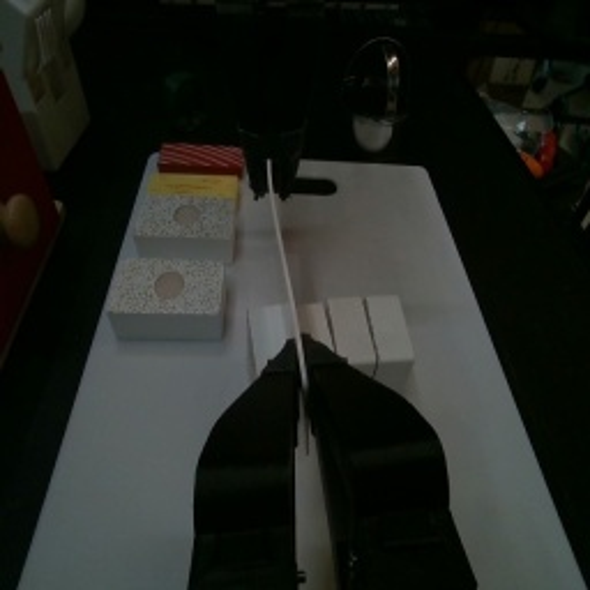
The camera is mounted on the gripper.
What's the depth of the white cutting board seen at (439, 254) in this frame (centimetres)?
27.5 centimetres
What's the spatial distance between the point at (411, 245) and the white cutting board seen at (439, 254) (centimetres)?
2.1 centimetres
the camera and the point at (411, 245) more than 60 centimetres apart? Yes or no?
no
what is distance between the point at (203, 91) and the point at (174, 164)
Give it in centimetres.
11.3 centimetres
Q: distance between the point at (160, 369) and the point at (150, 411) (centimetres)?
2.0 centimetres
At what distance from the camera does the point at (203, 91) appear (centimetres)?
37.3 centimetres
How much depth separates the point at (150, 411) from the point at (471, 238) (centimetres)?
8.8 centimetres
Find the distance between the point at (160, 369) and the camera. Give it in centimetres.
21.1 centimetres
